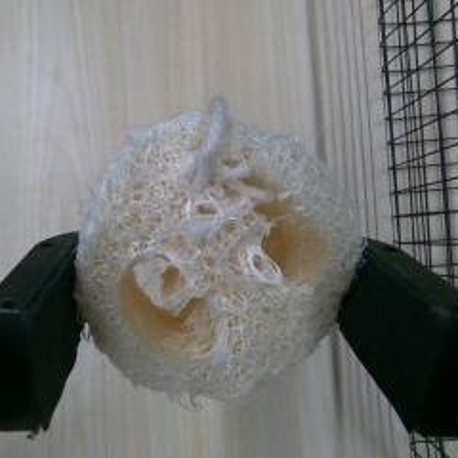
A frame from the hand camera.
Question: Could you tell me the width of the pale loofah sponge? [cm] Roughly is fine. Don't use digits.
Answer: five centimetres

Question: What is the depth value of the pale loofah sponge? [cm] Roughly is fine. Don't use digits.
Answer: seven centimetres

